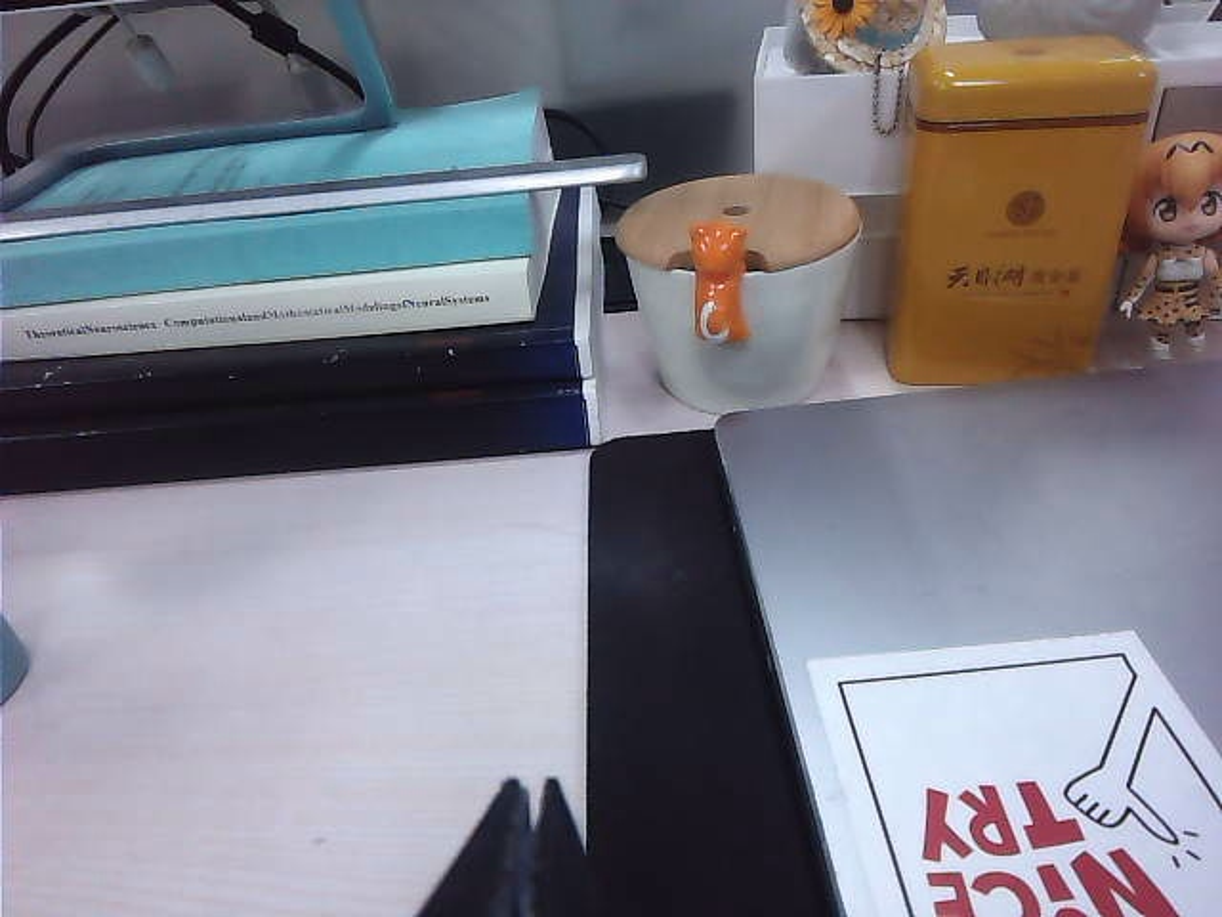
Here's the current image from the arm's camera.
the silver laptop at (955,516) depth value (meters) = 0.299
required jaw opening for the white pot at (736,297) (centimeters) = 8.8
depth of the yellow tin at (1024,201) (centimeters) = 33.2
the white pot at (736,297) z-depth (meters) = 0.338
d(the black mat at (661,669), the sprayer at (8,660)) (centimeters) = 22.0
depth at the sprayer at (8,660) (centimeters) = 29.4
